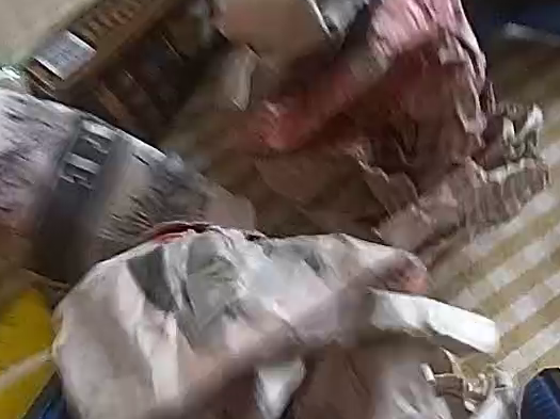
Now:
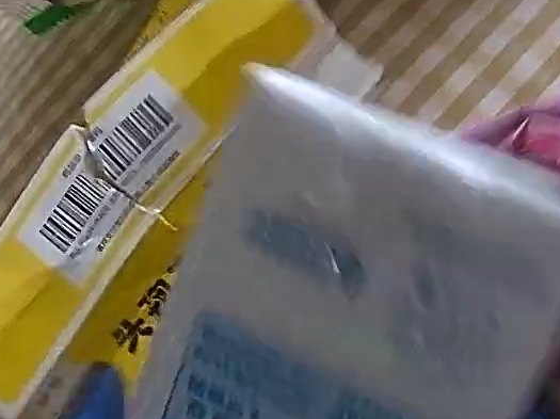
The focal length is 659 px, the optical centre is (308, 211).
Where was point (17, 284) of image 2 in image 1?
out of view
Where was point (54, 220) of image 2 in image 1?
out of view
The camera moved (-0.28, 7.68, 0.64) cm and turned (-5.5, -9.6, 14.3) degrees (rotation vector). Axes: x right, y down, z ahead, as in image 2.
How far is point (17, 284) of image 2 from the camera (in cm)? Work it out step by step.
Match in image 1: out of view, so can't triangulate
Depth ≈ 13.2 cm
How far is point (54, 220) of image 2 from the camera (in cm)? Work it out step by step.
Match in image 1: out of view, so can't triangulate
Depth ≈ 13.4 cm
